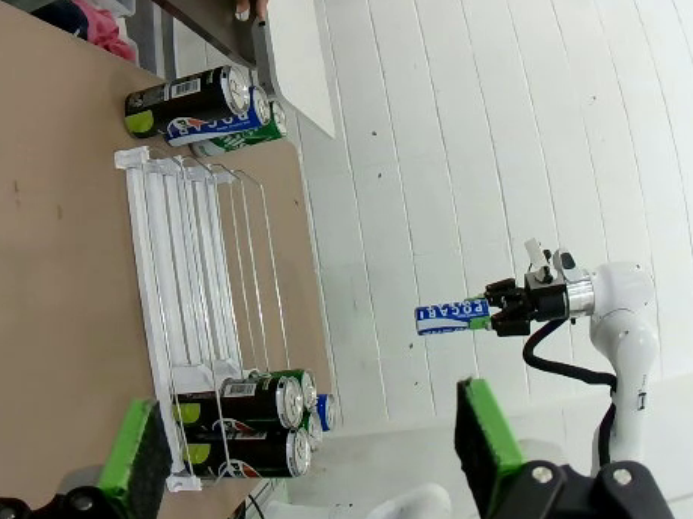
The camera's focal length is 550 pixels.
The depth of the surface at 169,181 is 637 mm.
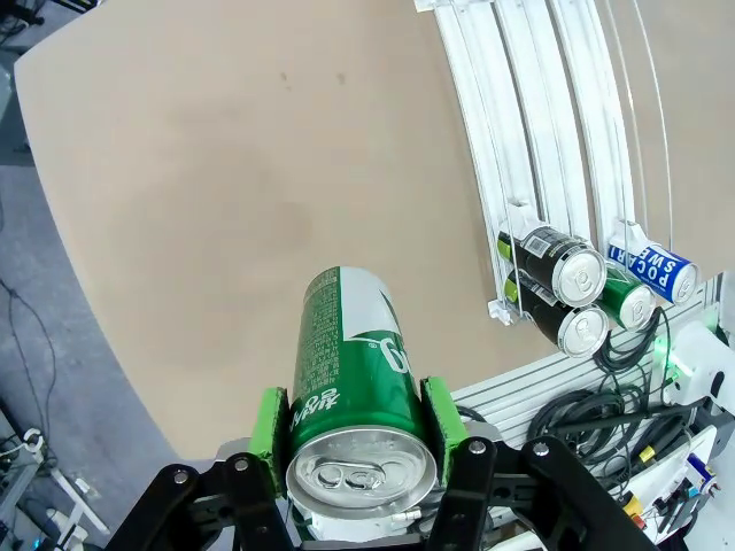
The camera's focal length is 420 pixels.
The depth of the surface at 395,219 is 446 mm.
